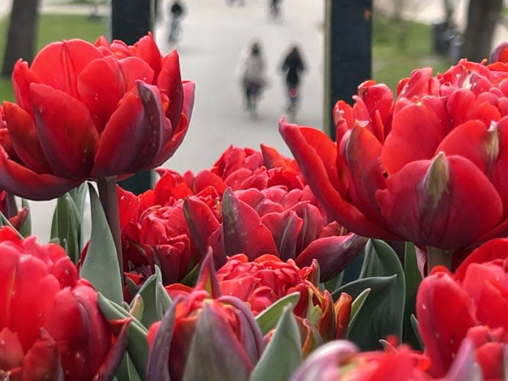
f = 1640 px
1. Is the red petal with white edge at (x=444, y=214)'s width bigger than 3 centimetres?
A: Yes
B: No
A
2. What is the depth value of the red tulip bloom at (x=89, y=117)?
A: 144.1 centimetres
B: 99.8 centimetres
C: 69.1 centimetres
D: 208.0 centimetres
C
